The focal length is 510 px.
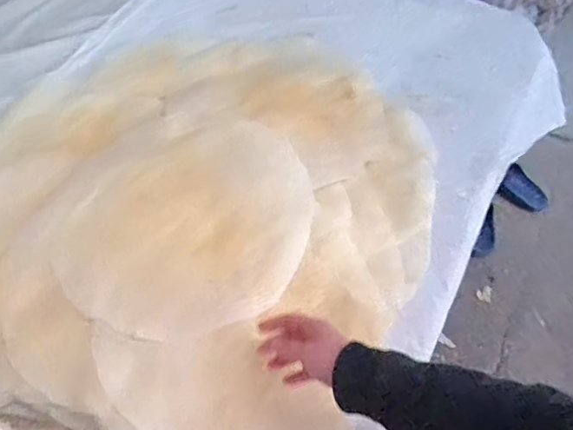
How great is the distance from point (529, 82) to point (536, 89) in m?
0.023

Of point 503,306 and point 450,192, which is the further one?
point 503,306

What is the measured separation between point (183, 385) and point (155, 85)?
1.618ft

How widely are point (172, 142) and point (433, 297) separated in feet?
1.433

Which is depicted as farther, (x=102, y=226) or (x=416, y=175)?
(x=416, y=175)

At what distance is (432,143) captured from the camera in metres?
0.823

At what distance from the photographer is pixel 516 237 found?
5.174 ft

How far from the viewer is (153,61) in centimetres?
87.5

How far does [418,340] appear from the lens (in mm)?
664

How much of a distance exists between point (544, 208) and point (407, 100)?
3.267 ft

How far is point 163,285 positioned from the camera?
2.086ft

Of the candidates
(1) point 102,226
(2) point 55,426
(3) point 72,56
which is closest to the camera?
(2) point 55,426

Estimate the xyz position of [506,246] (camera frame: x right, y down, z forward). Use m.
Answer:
(0.651, 0.093, 1.556)

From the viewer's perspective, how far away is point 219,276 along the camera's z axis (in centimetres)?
65.9

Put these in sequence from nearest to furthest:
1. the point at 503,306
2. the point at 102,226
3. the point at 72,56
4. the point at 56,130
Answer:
1. the point at 102,226
2. the point at 56,130
3. the point at 72,56
4. the point at 503,306

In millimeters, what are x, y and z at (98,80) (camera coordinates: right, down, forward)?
(-318, -227, 841)

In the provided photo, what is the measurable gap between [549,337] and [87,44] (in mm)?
1392

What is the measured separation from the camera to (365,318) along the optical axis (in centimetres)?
65.6

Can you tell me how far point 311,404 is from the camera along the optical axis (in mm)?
615

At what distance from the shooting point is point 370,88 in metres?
0.864

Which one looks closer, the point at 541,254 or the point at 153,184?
the point at 153,184

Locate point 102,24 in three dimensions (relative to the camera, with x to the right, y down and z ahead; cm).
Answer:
(-33.4, -34.4, 90.1)

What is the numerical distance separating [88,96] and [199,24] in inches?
9.95
